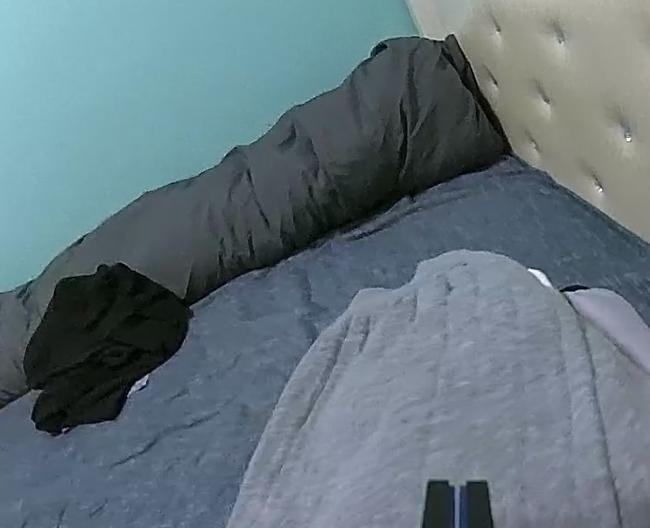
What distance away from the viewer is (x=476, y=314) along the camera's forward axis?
28.1 centimetres

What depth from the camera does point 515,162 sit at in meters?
0.838

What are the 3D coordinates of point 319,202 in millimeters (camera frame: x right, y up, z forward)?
(-11, 103, 920)

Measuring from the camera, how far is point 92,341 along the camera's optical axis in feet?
3.074

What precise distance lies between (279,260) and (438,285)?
65.4cm

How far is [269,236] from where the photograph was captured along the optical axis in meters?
0.957

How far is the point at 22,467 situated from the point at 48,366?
19.8cm

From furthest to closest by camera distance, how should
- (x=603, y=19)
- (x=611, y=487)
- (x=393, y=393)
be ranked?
(x=603, y=19), (x=393, y=393), (x=611, y=487)

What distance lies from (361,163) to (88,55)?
2.432 ft

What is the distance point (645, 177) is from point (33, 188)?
1298mm

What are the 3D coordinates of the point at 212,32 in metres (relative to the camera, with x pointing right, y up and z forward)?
(-0.270, 0.510, 1.136)

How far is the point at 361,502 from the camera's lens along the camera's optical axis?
21.4 cm

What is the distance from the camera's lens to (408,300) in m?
0.359

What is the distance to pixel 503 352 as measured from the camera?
0.242m

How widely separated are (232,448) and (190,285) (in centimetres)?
43.1

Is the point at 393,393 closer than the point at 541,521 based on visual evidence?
No

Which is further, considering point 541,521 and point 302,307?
point 302,307

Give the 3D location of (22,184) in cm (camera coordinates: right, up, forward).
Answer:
(-76.6, 22.3, 123.0)

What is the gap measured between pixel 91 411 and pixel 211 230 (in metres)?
0.376

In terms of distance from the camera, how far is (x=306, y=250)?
963 mm

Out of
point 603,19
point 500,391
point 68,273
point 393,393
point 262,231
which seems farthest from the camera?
point 68,273

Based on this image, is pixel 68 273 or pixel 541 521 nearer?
pixel 541 521

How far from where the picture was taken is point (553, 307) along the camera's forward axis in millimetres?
253
